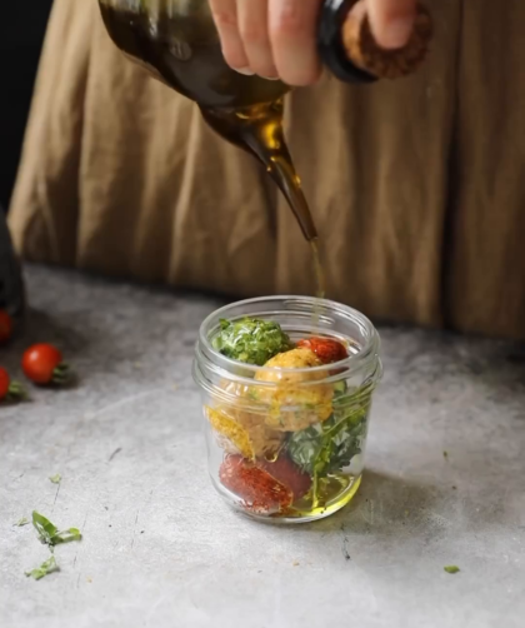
- How far does the labneh ball at (294, 392) sit from the clear glass jar at (289, 412)? Report lengths in inches. Reply in plain English.
- Roughly 0.4 inches in a straight line.
- Give the depth of the jar rim relative to the camera. Report lengths in inches. Reply in plain English.
- It's 26.3 inches away.
- Check whether the clear glass jar at (289, 412) lies at a greater depth than the spot at (399, 419). Answer yes or no.
- No.
- depth check: the labneh ball at (294, 392) beyond the spot at (449, 419)? Answer yes or no.
- No.
- Let me know the depth of the spot at (421, 360). Report lengths in inches. Reply in plain English.
- 29.6 inches, roughly.
- Estimate the true distance between the spot at (399, 419) and the jar rim at (301, 302). Report lengths in inches. Reply in plain English.
- Close to 3.2 inches.
